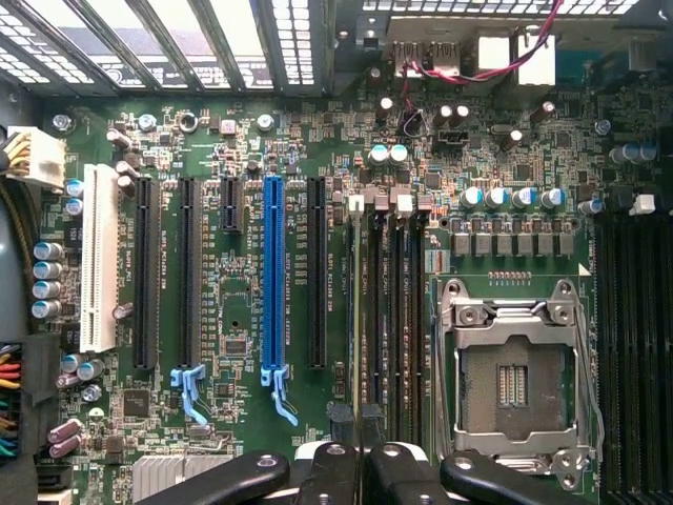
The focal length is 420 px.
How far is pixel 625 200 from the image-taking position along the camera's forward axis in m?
0.193

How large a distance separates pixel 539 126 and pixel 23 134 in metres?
0.242

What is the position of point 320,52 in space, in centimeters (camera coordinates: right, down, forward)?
(-0.6, -8.2, 16.5)

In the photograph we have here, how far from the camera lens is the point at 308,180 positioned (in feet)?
0.643

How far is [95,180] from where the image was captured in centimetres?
18.9

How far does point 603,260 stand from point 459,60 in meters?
0.121

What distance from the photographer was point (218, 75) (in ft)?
0.613

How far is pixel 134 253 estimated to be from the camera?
20.0 cm

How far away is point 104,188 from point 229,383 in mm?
109

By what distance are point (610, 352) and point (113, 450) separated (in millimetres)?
246

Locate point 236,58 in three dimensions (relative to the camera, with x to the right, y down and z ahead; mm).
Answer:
(-42, -83, 172)

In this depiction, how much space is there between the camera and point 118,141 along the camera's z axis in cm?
19.6

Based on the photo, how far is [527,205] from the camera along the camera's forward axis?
20.6 centimetres

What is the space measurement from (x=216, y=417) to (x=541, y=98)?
0.226m

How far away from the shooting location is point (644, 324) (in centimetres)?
20.4

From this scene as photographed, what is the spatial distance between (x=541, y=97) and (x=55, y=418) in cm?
27.5

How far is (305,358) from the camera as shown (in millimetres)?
201

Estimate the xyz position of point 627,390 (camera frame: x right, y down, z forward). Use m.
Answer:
(0.143, 0.066, 0.201)
